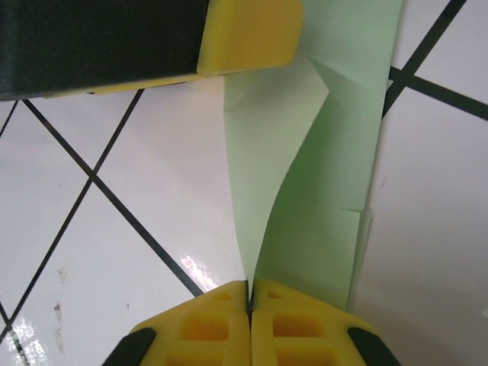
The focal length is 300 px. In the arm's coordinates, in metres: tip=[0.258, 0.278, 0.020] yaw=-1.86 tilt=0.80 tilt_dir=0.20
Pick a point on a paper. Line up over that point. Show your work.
Paper: pixel (304, 228)
Where the gripper would land: (264, 293)
Offset right in the image: about 0.016 m
Offset up in the image: about 0.021 m
Image right, in the arm's axes = (cos(yaw), sin(yaw)) = (cos(-1.86), sin(-1.86)) = (-0.285, -0.958)
Image up, in the arm's axes = (-sin(yaw), cos(yaw)) = (0.958, -0.285)
Move = offset right * image right + offset up * image up = 0.016 * (-0.285, -0.958) + 0.021 * (0.958, -0.285) = (0.016, -0.021) m
Target = tip + move = (0.258, 0.278) + (0.016, -0.021) = (0.274, 0.257) m
Length of the move = sqrt(0.016^2 + (-0.021)^2) = 0.026 m
Lined up before moving (within 0.02 m)? 0.026 >= 0.02, so no
